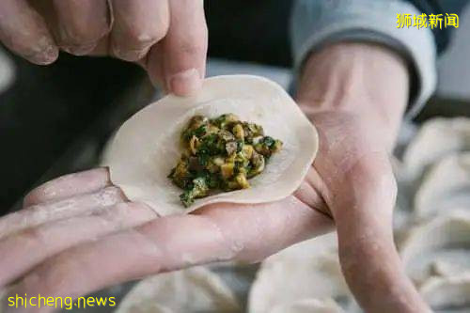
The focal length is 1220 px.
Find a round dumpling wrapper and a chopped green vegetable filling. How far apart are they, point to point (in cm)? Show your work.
Round dumpling wrapper: pixel (216, 98), depth ~ 52.7 cm
Chopped green vegetable filling: pixel (220, 156), depth ~ 49.7 cm
Offset in the image plane ~ 2.5 cm
Depth offset = 52.7 - 49.7 = 3.0 cm
Total distance = sqrt(offset in the image plane**2 + depth offset**2) = sqrt(2.5**2 + 3.0**2) = 3.9 cm
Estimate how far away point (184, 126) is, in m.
0.522
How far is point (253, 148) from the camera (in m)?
0.507
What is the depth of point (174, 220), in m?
0.447
